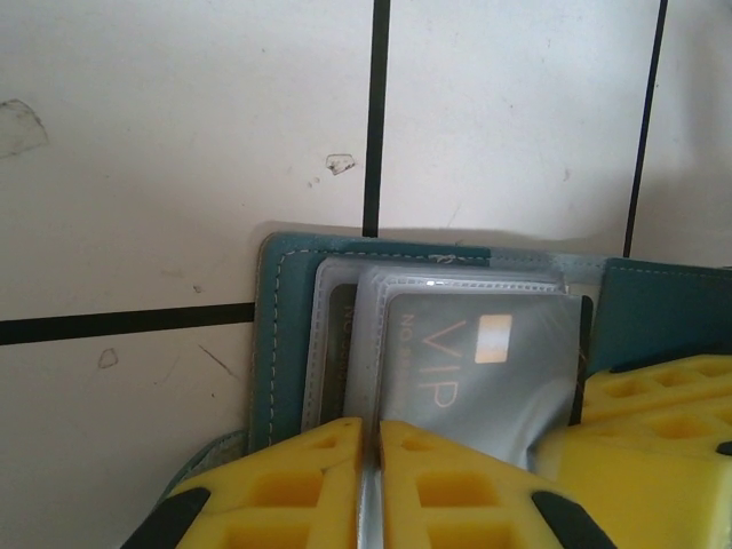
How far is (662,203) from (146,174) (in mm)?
162

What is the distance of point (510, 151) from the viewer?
4.59 inches

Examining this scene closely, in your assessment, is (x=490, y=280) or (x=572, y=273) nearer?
(x=490, y=280)

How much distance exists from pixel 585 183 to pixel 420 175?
61mm

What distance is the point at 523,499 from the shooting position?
6.1cm

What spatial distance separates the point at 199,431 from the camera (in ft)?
0.291

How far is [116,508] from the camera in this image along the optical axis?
0.273 feet

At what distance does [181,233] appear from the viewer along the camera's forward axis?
8.1cm

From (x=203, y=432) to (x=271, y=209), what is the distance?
46mm

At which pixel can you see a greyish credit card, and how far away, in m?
[480, 366], 0.101 m

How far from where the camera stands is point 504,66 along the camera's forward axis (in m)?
0.111

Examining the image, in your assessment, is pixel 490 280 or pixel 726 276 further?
pixel 726 276

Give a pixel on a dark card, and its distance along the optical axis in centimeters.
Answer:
[340,343], 9.3 centimeters

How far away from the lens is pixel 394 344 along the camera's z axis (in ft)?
0.299

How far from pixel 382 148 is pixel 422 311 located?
3.6 cm

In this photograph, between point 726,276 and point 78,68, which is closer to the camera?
point 78,68

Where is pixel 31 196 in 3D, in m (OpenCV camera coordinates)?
(-0.051, -0.012, 0.069)

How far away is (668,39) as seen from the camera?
14.1 cm

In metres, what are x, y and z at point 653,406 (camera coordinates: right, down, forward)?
(0.072, 0.032, 0.111)
